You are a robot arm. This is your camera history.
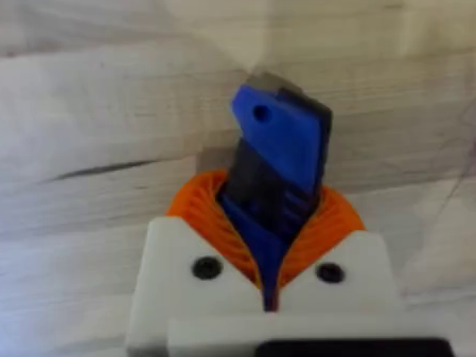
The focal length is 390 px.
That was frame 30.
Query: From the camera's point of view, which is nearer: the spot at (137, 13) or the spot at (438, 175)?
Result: spot at (137, 13)
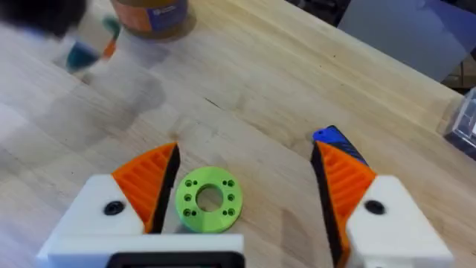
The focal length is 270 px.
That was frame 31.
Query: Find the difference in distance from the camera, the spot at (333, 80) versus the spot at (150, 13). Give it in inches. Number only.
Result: 3.3
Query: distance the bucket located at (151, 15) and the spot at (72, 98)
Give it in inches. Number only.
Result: 7.0
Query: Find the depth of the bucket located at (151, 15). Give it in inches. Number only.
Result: 17.0
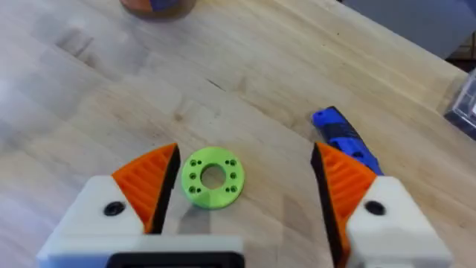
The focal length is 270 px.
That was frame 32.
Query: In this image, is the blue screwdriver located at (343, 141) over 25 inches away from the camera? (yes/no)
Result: No
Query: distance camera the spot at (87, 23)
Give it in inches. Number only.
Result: 18.4
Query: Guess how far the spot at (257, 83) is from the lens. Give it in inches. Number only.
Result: 18.5
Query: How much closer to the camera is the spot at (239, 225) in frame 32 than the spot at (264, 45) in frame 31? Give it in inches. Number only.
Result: 5.5
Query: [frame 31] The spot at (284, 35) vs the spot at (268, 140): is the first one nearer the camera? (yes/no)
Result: No
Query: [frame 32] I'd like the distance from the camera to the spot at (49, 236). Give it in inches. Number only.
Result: 13.8
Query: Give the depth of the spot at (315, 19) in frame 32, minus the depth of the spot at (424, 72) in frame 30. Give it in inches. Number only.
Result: 13.6
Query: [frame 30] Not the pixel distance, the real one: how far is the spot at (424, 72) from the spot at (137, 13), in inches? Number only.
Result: 5.7
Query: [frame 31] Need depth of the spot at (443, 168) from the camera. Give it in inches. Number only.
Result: 18.1
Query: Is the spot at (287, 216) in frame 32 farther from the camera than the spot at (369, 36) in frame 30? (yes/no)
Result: Yes
